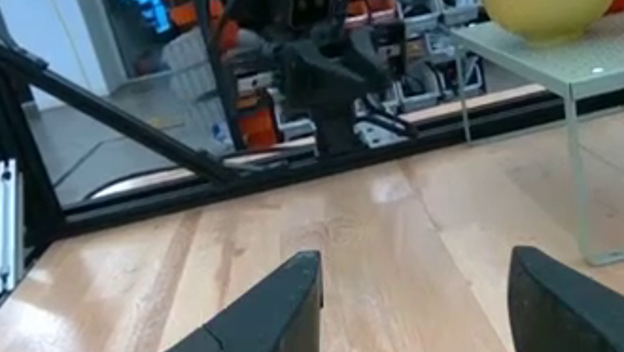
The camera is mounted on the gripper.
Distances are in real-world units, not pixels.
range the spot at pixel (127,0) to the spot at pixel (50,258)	467.6cm.
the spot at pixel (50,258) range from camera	69.8cm.
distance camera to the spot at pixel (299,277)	9.2cm.
